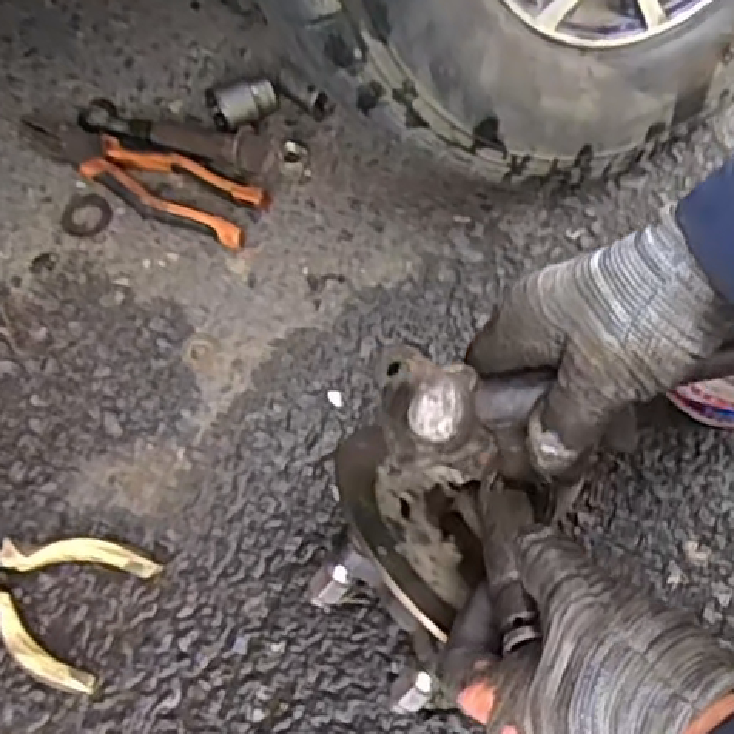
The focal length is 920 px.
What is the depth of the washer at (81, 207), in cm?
66.1
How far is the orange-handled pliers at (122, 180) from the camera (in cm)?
66.6
